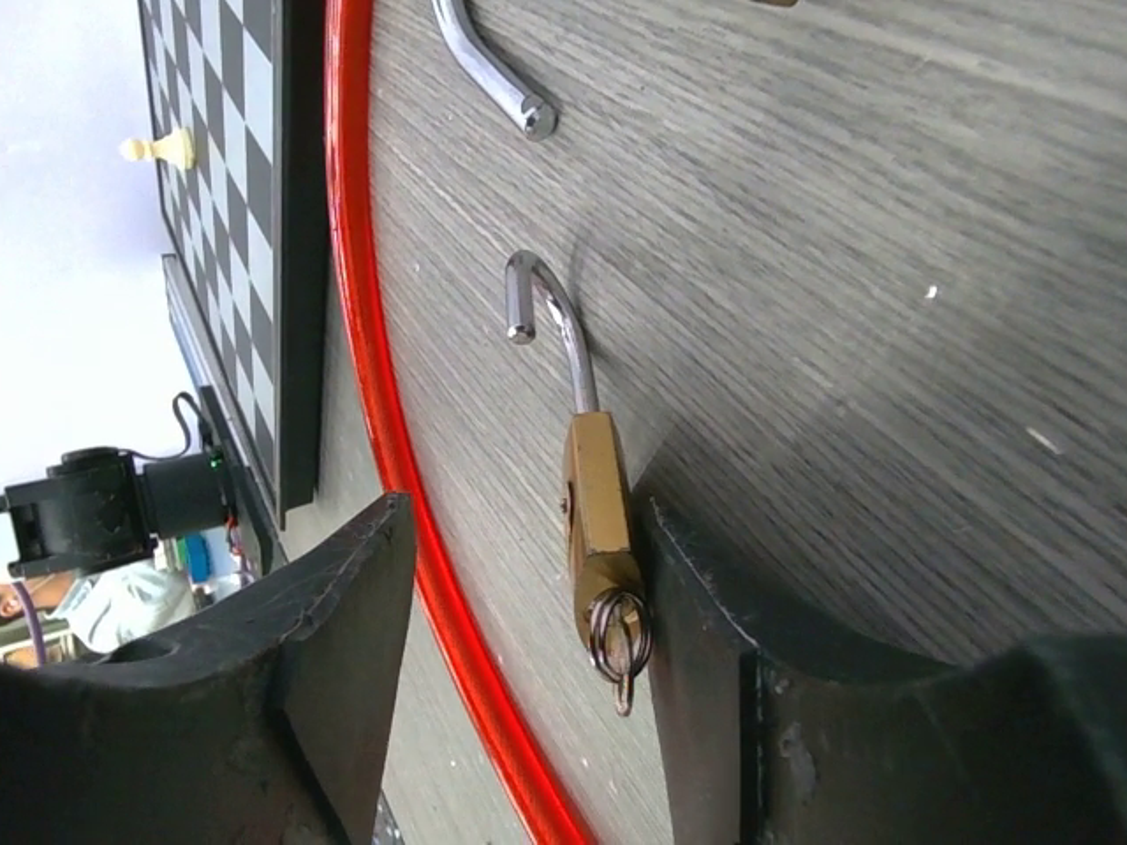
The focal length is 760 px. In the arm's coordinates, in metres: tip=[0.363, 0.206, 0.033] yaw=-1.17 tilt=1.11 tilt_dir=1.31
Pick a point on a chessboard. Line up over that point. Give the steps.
Chessboard: pixel (233, 51)
Where the gripper would land: (563, 501)
Offset right in the image ≈ -0.209 m
Offset up in the image ≈ 0.110 m
Image right, in the arm's axes = (cos(yaw), sin(yaw)) = (cos(-1.17), sin(-1.17)) = (0.390, -0.921)
Image up, in the arm's axes = (-sin(yaw), cos(yaw)) = (0.921, 0.390)
Move = offset right * image right + offset up * image up = -0.209 * (0.390, -0.921) + 0.110 * (0.921, 0.390) = (0.020, 0.235) m
New position = tip + move = (0.363, 0.206) + (0.020, 0.235) = (0.383, 0.441) m
Distance to move = sqrt(0.020^2 + 0.235^2) = 0.236 m
Lined up before the move (within 0.02 m)? 0.236 >= 0.02, so no
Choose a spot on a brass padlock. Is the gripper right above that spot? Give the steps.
Brass padlock: pixel (611, 620)
Where the gripper would land: (563, 501)
Offset right in the image ≈ 0.025 m
Offset up in the image ≈ -0.013 m
Image right, in the arm's axes = (cos(yaw), sin(yaw)) = (cos(-1.17), sin(-1.17)) = (0.390, -0.921)
Image up, in the arm's axes = (-sin(yaw), cos(yaw)) = (0.921, 0.390)
Move = offset right * image right + offset up * image up = 0.025 * (0.390, -0.921) + (-0.013) * (0.921, 0.390) = (-0.002, -0.028) m
New position = tip + move = (0.363, 0.206) + (-0.002, -0.028) = (0.361, 0.178) m
Distance to move = sqrt((-0.002)^2 + (-0.028)^2) = 0.028 m
Lined up (within 0.02 m)? 0.028 >= 0.02, so no
